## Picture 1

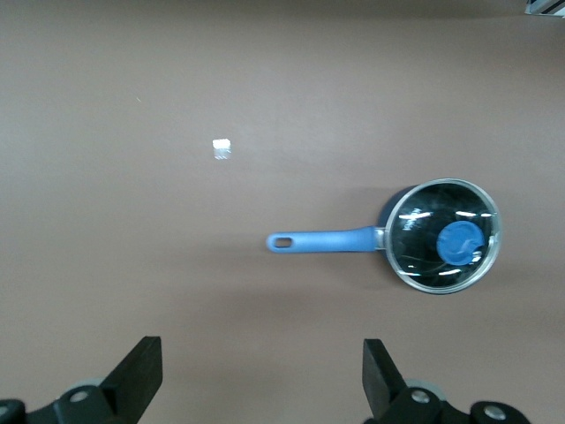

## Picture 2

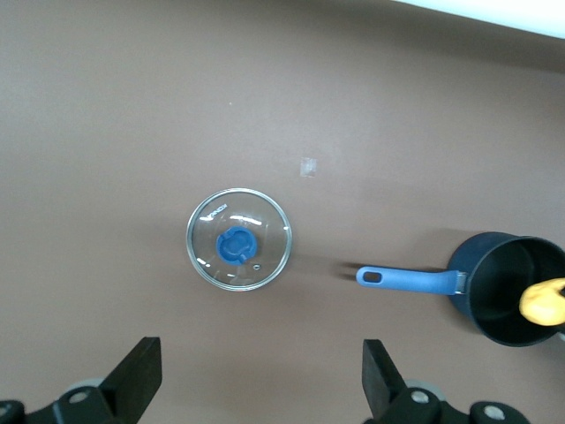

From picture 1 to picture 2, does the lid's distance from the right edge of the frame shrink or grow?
grow
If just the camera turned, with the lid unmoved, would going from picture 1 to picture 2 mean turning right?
yes
